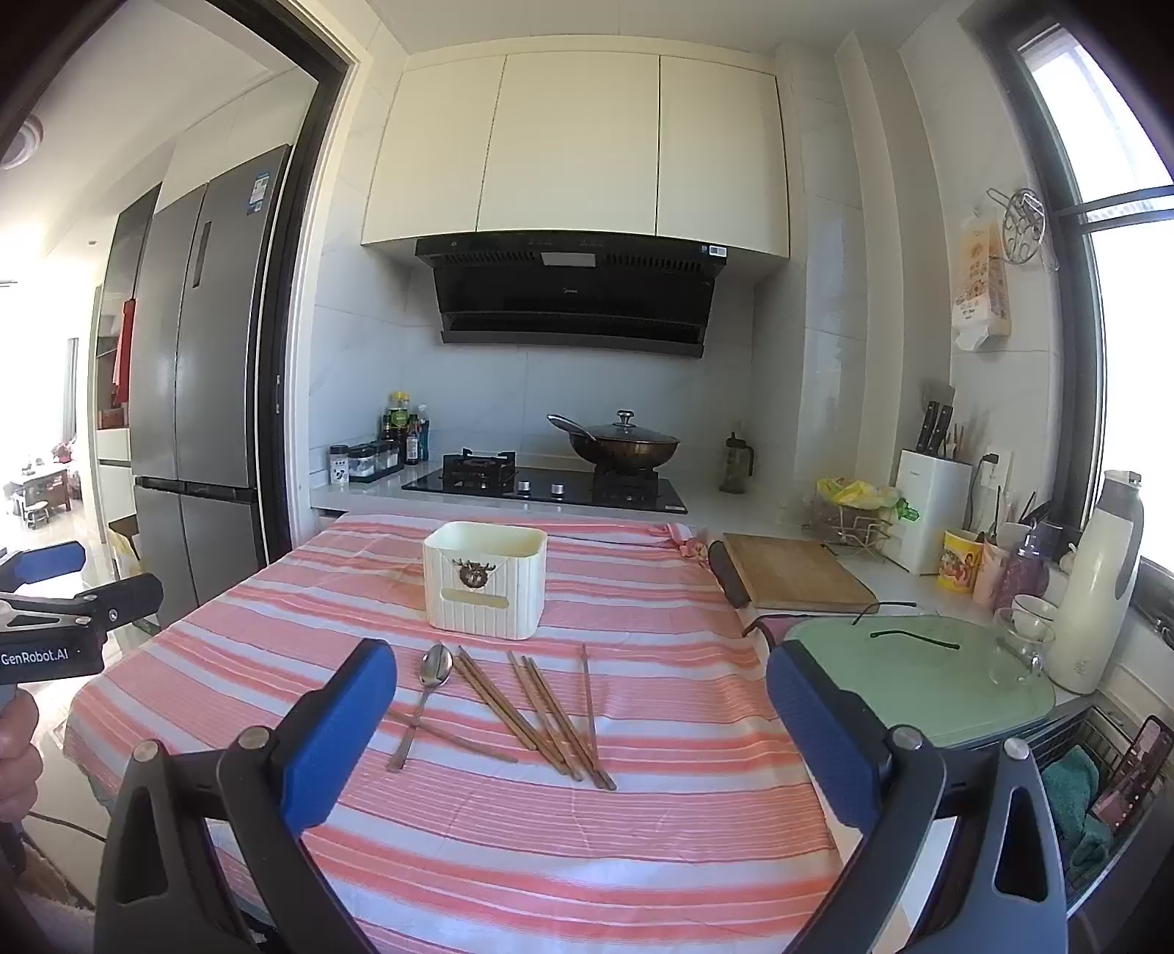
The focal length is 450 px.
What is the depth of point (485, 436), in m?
1.59
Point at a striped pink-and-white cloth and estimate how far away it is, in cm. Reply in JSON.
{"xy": [711, 849], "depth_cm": 27.9}
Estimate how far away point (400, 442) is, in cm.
143.2
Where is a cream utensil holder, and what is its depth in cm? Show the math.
Location: (483, 571)
Opposite edges: (424, 573), (543, 586)
Span in the image = √((543 − 424)² + (586 − 573)²) = 120 px
Real span ≈ 16.6 cm
Depth = focal length × real span / span in the image = 450 × 16.6 / 120 = 62.3 cm
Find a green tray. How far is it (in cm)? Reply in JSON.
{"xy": [919, 684], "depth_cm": 36.7}
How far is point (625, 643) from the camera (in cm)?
60.7
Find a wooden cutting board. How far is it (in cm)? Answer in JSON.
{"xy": [784, 574], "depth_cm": 68.0}
